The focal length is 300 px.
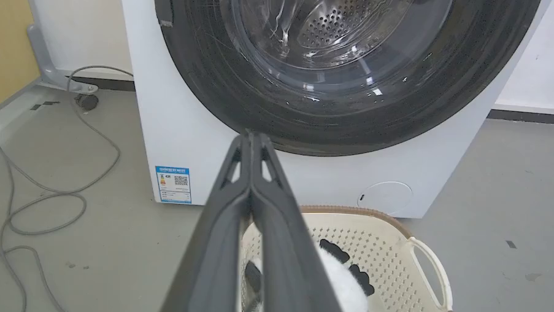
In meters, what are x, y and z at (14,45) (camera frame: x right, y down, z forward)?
(-0.794, -0.330, 0.808)

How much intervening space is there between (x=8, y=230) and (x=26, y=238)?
52 millimetres

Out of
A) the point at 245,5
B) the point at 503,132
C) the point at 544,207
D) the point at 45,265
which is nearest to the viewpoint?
the point at 245,5

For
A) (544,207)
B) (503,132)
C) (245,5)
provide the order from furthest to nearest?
(503,132), (544,207), (245,5)

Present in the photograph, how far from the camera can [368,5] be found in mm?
452

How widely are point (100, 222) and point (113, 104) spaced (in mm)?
505

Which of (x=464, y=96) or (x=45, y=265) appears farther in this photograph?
(x=45, y=265)

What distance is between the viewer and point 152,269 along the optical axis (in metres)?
0.593

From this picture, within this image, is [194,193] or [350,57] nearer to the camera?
[350,57]

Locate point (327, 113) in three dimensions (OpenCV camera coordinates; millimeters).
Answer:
(82, -69, 491)

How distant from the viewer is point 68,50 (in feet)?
3.163

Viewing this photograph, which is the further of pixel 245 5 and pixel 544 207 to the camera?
pixel 544 207

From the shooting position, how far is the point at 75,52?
3.187 ft

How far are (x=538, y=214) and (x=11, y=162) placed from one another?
4.618 feet

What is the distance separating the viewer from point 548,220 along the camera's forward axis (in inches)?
31.92

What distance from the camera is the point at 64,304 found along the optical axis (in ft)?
1.713

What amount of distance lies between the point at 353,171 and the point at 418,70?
0.236 meters

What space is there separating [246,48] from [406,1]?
9.99 inches

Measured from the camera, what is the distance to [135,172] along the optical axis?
0.777m

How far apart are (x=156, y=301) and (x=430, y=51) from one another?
62.1 centimetres

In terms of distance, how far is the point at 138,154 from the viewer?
2.712 ft

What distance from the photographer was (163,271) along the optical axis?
594 mm

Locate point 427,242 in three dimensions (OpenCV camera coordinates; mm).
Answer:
(342, 196, 719)
